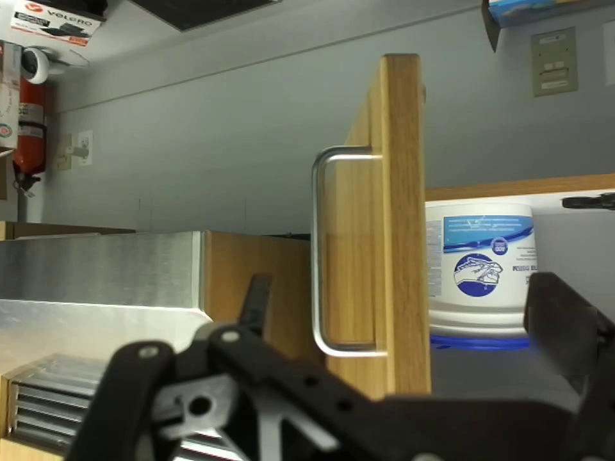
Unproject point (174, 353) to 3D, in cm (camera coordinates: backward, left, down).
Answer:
(-11.2, 3.2, 2.9)

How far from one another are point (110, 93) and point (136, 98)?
0.366 feet

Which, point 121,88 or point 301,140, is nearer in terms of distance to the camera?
point 301,140

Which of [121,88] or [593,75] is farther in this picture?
[121,88]

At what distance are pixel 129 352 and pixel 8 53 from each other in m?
1.50

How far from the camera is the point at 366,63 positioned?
104.1 centimetres

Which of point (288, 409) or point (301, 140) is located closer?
point (288, 409)

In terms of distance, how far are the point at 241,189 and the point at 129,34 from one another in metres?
0.50

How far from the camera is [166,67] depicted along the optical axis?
131.2 centimetres

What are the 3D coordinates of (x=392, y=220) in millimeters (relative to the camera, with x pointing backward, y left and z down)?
(-201, -36, -4)

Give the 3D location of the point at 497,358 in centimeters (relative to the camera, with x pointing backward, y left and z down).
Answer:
(-89.9, -36.2, 24.5)

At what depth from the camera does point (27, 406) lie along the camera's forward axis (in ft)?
3.32

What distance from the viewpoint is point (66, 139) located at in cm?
152.5

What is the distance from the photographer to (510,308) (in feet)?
1.97

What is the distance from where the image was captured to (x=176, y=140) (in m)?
1.30

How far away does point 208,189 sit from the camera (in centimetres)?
125.2

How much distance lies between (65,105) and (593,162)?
1.49 meters

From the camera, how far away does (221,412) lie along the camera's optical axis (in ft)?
0.38

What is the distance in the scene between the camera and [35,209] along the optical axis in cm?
160.1

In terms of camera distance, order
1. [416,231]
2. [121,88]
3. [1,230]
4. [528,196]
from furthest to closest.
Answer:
[121,88] > [1,230] > [528,196] > [416,231]

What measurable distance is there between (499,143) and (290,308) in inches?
22.75

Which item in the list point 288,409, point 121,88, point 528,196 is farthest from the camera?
point 121,88

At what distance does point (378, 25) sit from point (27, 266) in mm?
830
